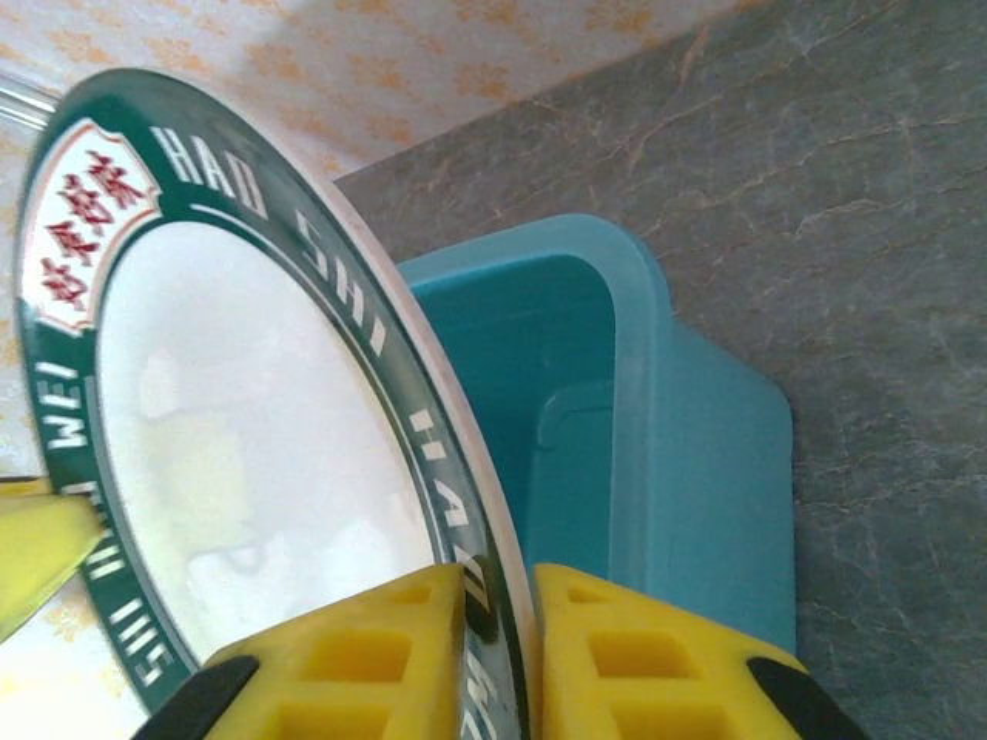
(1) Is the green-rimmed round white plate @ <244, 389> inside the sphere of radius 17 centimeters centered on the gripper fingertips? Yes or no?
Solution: yes
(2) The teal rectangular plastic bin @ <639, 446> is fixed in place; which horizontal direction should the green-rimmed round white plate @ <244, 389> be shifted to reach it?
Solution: right
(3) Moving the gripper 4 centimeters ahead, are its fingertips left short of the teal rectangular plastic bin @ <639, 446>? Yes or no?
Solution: yes
